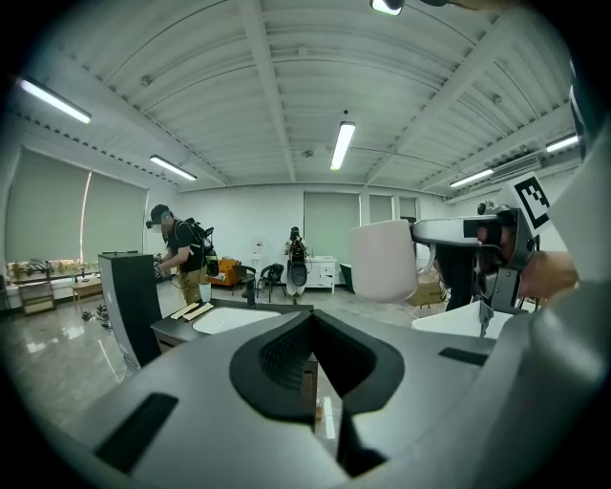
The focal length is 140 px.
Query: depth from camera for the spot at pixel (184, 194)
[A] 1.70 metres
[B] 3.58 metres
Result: [B] 3.58 metres
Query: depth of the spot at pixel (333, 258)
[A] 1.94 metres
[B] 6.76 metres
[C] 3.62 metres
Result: [C] 3.62 metres
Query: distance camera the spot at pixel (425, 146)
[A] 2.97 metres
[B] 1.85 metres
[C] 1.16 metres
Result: [B] 1.85 metres
